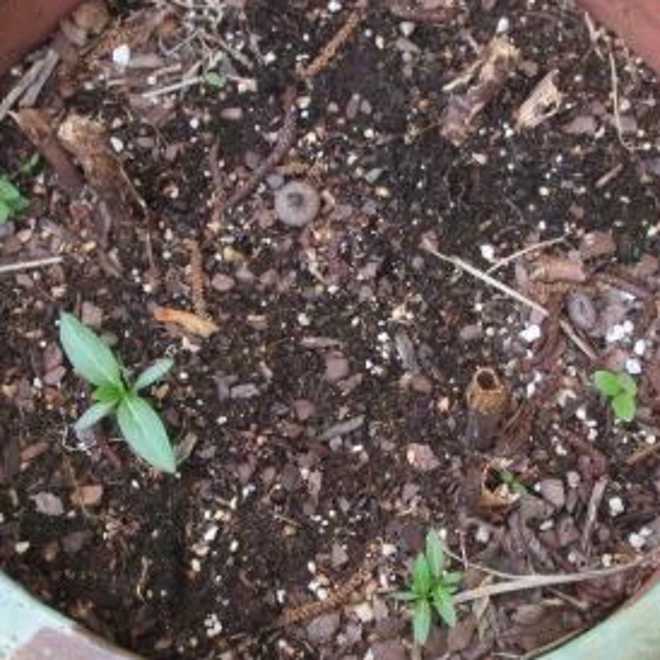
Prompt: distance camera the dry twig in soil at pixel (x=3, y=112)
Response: It's about 95.6 centimetres away.

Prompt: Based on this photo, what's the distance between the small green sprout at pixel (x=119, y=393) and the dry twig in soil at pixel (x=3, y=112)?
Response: Close to 14.2 centimetres.

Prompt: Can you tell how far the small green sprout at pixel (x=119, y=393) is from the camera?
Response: Somewhere near 91.1 centimetres.

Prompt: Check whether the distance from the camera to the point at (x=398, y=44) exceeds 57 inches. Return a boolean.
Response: false

